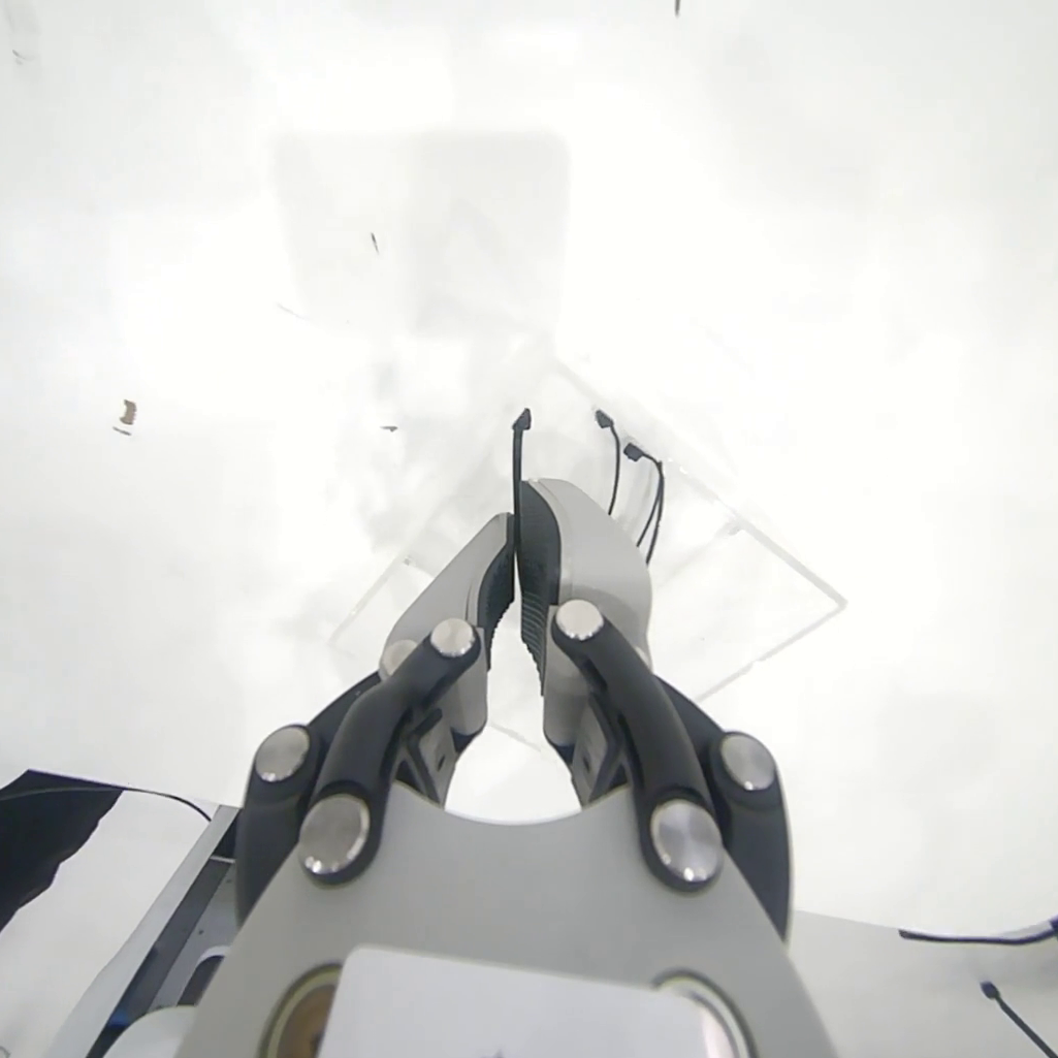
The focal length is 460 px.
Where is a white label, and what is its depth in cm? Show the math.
Location: (413, 1020)
Edge pixels: (329, 1018), (701, 1018)
Size in the image = 701 − 329 = 372 px
True size ≈ 3.6 cm
Depth = focal length × true size / size in the image = 460 × 3.6 / 372 = 4.5 cm
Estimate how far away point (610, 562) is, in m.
0.101
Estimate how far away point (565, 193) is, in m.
0.107
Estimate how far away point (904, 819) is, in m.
0.233
